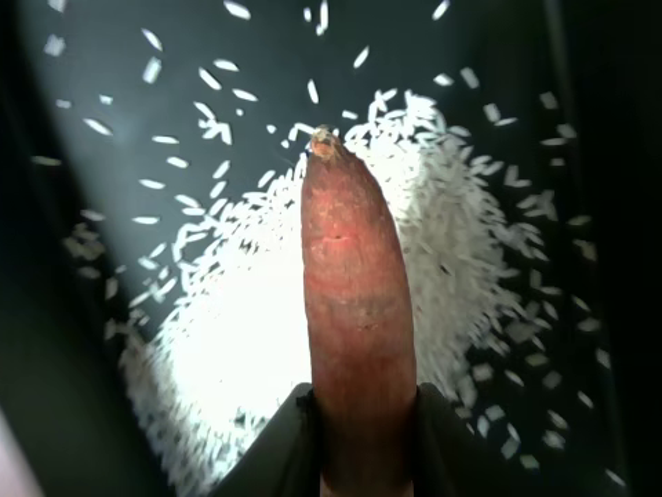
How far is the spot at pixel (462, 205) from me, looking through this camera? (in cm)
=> 14.5 cm
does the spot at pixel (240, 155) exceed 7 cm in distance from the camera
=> yes
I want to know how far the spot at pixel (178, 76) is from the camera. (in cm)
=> 13.5 cm
